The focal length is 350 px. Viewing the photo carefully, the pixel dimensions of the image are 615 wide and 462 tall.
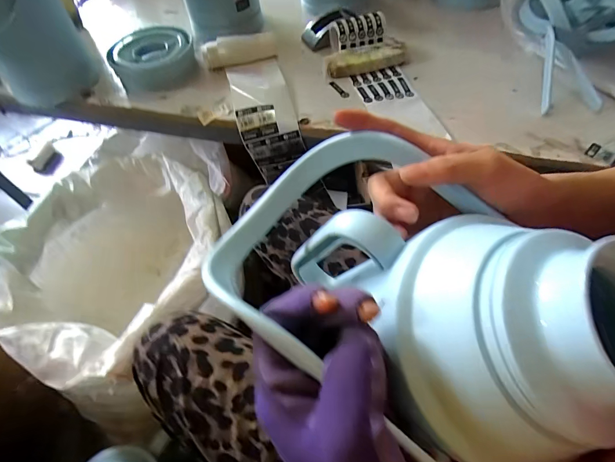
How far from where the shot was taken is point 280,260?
0.508m

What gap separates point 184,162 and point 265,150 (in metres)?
0.541

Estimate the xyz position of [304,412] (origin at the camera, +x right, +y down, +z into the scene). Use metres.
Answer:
(-0.001, 0.091, 0.174)

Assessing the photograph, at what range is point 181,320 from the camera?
0.409 m

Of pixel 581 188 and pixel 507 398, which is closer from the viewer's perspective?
pixel 507 398

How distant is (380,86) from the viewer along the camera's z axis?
0.607m

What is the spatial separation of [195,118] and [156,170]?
0.127 metres

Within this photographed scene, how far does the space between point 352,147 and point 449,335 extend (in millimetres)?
157

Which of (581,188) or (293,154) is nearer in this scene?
(581,188)

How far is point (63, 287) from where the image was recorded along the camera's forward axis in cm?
64.6

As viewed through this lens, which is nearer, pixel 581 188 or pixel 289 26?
pixel 581 188

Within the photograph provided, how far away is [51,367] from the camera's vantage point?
44.9 cm

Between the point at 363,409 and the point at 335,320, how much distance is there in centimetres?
4.5

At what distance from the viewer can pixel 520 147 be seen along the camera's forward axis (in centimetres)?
51.1

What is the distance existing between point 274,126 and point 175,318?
334 mm

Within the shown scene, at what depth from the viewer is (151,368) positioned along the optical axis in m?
0.382

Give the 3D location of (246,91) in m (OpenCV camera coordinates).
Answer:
(-0.108, -0.245, 0.613)

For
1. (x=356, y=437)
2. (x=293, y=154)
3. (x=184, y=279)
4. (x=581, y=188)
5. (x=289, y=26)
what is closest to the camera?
(x=356, y=437)

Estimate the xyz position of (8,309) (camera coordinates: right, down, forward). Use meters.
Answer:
(-0.398, 0.105, 0.465)

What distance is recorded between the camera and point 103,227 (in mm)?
684

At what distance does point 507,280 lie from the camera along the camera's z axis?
16.8cm

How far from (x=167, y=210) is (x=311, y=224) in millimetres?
316

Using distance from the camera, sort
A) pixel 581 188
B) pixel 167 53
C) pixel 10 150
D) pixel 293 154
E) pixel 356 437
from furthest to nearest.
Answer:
pixel 10 150, pixel 167 53, pixel 293 154, pixel 581 188, pixel 356 437
